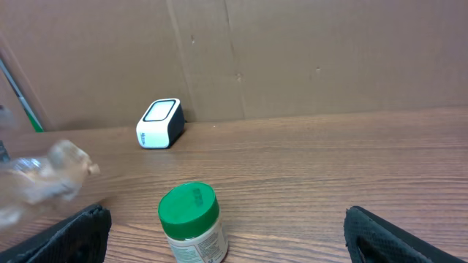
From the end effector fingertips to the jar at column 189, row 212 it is 16.9 cm.
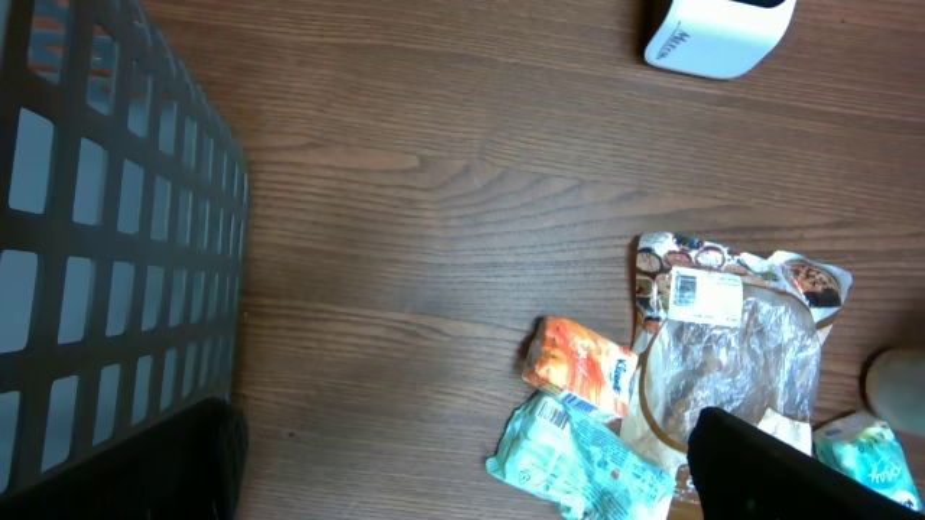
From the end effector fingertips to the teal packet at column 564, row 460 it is 27.4 cm.
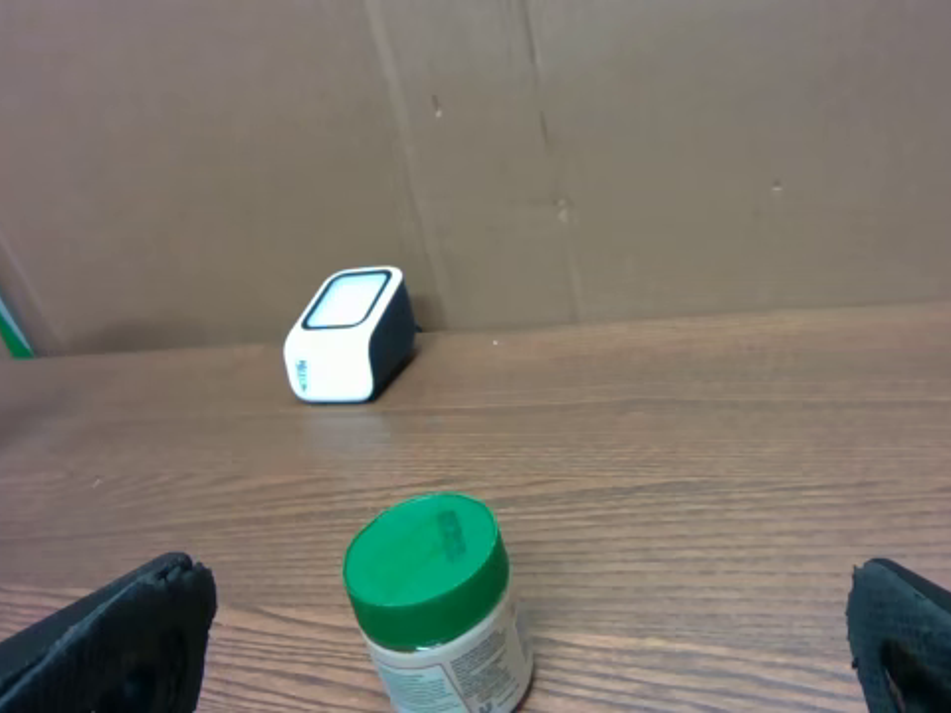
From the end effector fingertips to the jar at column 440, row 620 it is 16.6 cm.
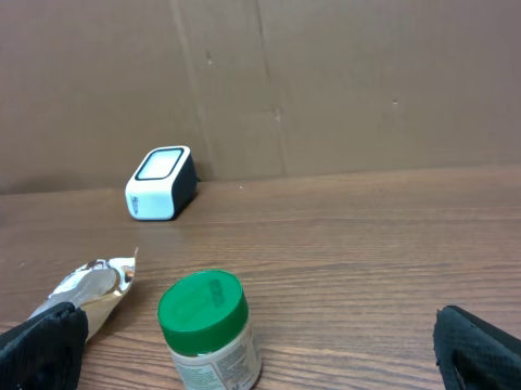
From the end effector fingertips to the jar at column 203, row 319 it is 16.6 cm.
